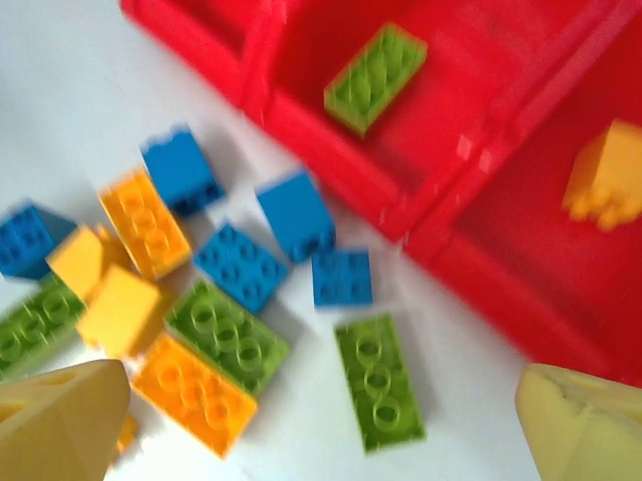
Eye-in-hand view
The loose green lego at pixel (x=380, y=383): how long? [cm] about 6.1 cm
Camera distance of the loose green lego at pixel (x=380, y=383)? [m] about 0.200 m
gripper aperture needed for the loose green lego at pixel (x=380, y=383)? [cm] about 3.2 cm
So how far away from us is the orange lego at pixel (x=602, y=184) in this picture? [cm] about 20.5 cm
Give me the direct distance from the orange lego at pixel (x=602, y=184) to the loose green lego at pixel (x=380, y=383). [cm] about 15.6 cm
